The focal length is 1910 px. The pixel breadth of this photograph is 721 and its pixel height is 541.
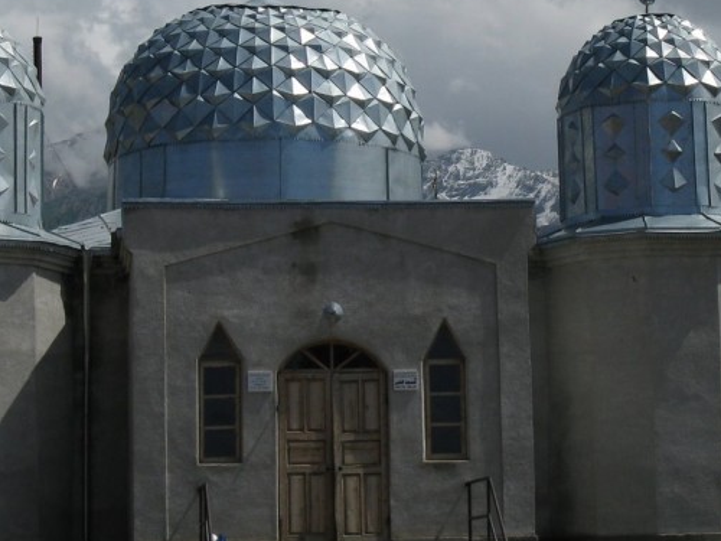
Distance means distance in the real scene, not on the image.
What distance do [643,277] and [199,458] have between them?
607cm

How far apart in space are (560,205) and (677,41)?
2.80m

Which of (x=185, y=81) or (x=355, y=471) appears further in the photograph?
(x=185, y=81)

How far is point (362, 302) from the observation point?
23.1m

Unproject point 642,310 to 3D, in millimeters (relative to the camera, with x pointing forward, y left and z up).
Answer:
(24069, -3567, -513)

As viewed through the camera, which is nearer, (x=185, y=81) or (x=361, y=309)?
(x=361, y=309)

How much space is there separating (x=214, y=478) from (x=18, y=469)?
2678 millimetres

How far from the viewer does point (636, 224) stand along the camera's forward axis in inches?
968

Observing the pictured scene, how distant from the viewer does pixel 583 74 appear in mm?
26058

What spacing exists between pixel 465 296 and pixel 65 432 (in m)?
5.37

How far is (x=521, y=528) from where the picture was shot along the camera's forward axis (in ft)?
73.4

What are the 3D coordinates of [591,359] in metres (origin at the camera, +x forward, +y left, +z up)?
(24.29, -2.95, -1.14)

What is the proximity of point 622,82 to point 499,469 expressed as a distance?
5.94 meters

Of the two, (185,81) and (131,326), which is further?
(185,81)

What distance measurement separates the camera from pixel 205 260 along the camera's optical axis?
22.9 meters

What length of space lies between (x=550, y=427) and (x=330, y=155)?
5.05m

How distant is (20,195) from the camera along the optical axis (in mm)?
24942

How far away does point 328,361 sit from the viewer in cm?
2320

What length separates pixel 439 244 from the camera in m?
23.2

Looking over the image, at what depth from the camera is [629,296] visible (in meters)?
24.2

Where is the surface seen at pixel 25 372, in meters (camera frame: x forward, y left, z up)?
(23.84, 4.10, -1.25)
